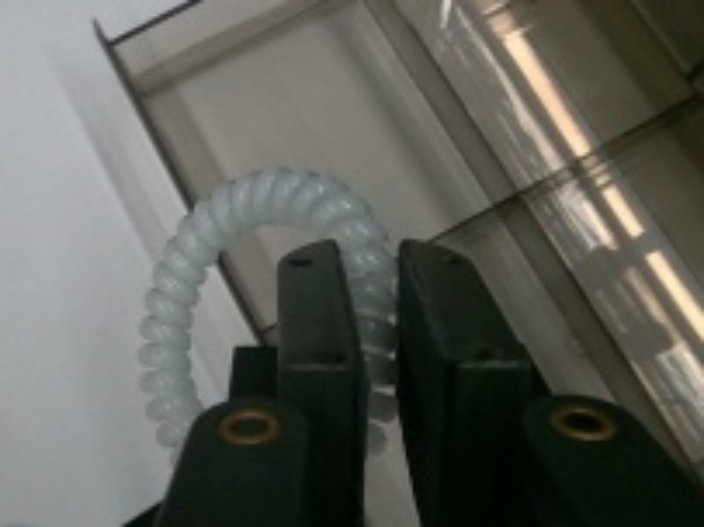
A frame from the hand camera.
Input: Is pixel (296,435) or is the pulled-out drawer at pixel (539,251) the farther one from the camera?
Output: The pulled-out drawer at pixel (539,251).
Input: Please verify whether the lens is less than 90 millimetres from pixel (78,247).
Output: No.
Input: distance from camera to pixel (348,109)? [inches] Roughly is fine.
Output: Approximately 8 inches.
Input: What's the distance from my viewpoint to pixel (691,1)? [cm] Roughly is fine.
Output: Approximately 15 centimetres.
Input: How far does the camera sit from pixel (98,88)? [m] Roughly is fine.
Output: Approximately 0.19 metres.
